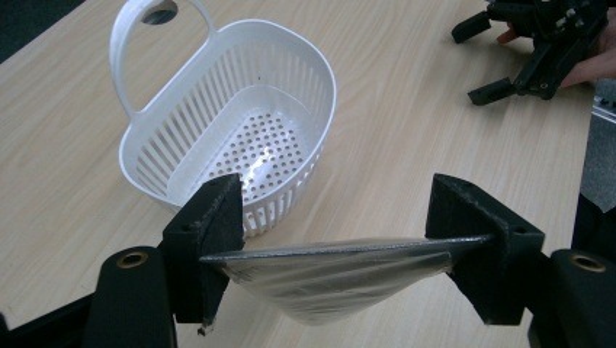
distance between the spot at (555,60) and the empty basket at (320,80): 23.5 cm
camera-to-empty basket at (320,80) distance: 25.1 cm
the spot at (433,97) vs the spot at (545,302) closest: the spot at (545,302)
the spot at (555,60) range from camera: 29.8 cm
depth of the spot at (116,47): 16.7 cm
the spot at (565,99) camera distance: 36.8 cm
